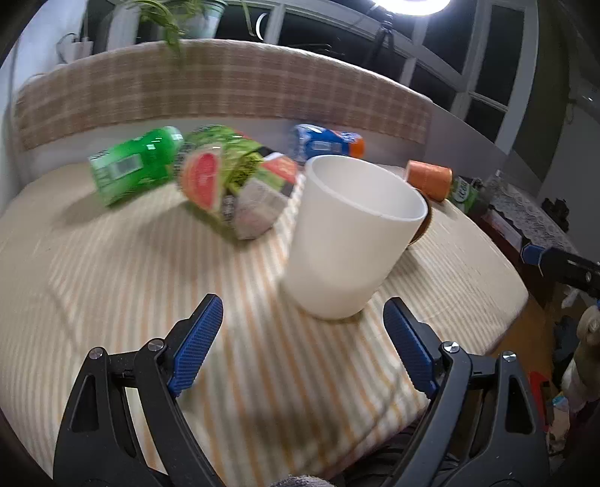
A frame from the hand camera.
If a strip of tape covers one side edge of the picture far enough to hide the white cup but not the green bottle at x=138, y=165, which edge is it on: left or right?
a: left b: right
b
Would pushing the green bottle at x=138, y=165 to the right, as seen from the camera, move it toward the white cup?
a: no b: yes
b
